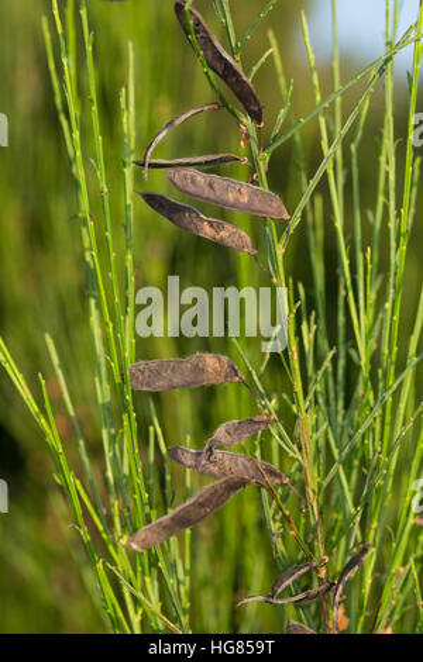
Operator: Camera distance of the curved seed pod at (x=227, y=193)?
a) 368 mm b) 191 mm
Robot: a
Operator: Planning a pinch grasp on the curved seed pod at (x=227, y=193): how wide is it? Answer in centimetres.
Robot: 0.9 cm
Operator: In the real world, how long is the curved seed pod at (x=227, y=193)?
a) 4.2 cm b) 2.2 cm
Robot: a
